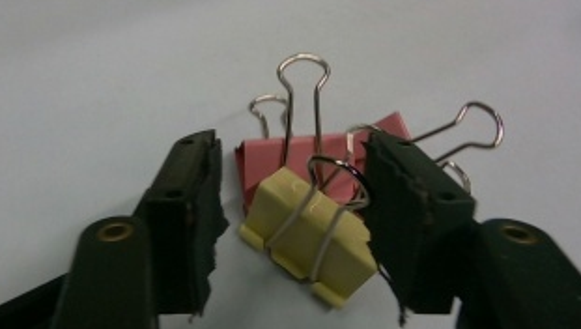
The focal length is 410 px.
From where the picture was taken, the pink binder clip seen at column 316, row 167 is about 0.146 m away.
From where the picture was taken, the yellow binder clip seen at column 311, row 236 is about 0.127 m away.
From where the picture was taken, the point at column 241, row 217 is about 0.147 m away.
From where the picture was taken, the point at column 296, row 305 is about 0.137 m away.
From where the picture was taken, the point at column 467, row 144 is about 0.189 m away.
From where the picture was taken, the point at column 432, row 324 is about 0.146 m away.
